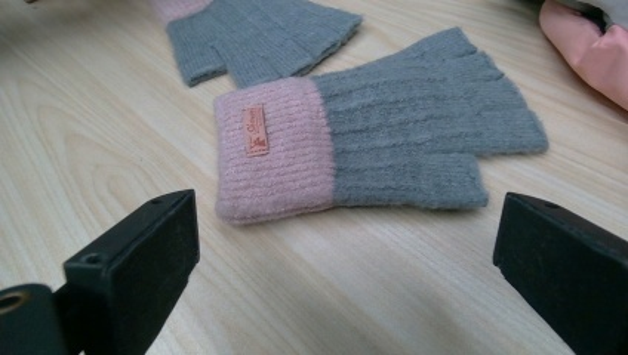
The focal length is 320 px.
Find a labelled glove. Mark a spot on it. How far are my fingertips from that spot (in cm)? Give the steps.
Where the fingertips would meet: at (339, 196), depth ~ 11.2 cm
Labelled glove: at (365, 136), depth ~ 15.7 cm
Forward = object depth - fingertip depth = 15.7 - 11.2 = 4.5 cm
Right of the fingertips ~ 1.6 cm
Down from the fingertips ~ -2.6 cm
Straight-line distance = sqrt(forward**2 + right**2 + down**2) = sqrt(4.5**2 + 1.6**2 + (-2.6)**2) = 5.4 cm
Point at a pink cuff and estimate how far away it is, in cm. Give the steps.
Position in the image: (276, 153)
Edge pixels: (220, 151), (333, 149)
Apparent size = sqrt((333 - 220)**2 + (151 - 149)**2) = 113 px
Physical size ~ 5.4 cm
Distance = focal length * physical size / apparent size = 320 * 5.4 / 113 = 15.3 cm
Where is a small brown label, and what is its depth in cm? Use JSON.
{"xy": [254, 120], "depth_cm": 15.8}
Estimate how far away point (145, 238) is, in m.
0.064
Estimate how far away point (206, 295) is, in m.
0.133
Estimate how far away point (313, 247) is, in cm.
14.1
